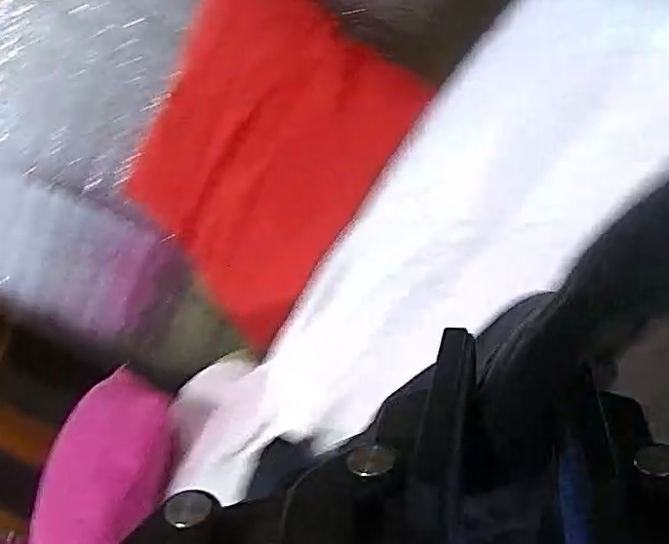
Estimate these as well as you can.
Does pixel (x=129, y=465) lie beyond 100 cm of the camera?
A) No
B) Yes
A
Depth estimate for pixel (x=522, y=102), please.
A) 116.0 cm
B) 70.4 cm
C) 25.9 cm
D) 42.7 cm
D
farther from camera: pixel (x=412, y=276) than pixel (x=94, y=524)?
A) Yes
B) No
B
I want to know how far pixel (x=363, y=147) is from the camera.
A) 33.9 cm
B) 238.9 cm
C) 65.0 cm
D) 124.6 cm
C
